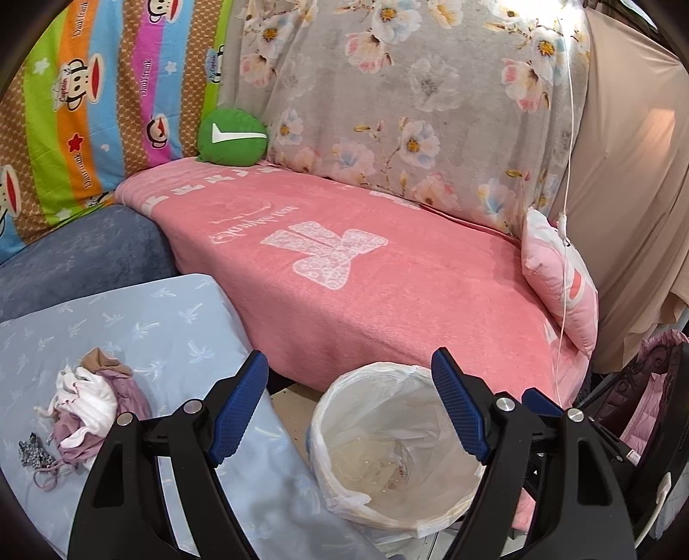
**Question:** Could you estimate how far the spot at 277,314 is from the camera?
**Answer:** 49 cm.

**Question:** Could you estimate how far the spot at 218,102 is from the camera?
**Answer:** 95 cm.

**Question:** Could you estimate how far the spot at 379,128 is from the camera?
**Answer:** 85 cm.

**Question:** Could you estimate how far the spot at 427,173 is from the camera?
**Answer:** 88 cm.

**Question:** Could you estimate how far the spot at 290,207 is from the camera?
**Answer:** 73 cm.

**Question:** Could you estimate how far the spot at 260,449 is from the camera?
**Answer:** 25 cm.

